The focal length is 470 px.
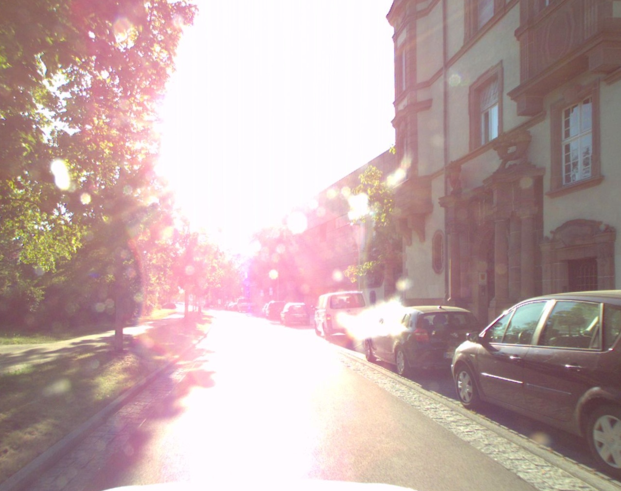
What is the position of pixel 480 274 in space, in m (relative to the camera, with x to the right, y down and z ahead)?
(5.99, 1.14, 18.04)

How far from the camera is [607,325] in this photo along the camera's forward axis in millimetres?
4707

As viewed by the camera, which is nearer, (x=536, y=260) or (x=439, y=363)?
(x=439, y=363)

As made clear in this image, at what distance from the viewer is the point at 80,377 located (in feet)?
26.4

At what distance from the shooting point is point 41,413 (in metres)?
5.36

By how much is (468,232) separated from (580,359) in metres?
14.2

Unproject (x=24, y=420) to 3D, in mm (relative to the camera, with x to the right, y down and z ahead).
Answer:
(-3394, 2030, 4992)

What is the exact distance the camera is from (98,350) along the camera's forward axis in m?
12.4

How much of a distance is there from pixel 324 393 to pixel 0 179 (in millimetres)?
5403

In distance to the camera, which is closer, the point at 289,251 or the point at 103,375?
the point at 103,375

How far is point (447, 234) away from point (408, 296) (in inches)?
179

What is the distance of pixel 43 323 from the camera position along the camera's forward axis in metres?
18.9

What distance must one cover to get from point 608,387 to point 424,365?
16.5ft

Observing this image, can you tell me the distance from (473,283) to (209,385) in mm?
12706

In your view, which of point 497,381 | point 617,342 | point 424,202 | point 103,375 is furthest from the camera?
point 424,202

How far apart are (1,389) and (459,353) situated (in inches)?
274

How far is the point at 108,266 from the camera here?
123ft

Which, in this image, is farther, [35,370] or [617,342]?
[35,370]

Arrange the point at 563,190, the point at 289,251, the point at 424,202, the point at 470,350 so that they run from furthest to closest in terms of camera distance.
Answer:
the point at 289,251 > the point at 424,202 > the point at 563,190 > the point at 470,350

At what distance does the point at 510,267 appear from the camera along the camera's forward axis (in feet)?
52.9

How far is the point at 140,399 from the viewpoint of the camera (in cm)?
690

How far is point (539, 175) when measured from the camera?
50.4ft

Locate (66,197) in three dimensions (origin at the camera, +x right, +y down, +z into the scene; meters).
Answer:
(-6.10, -1.19, 11.19)
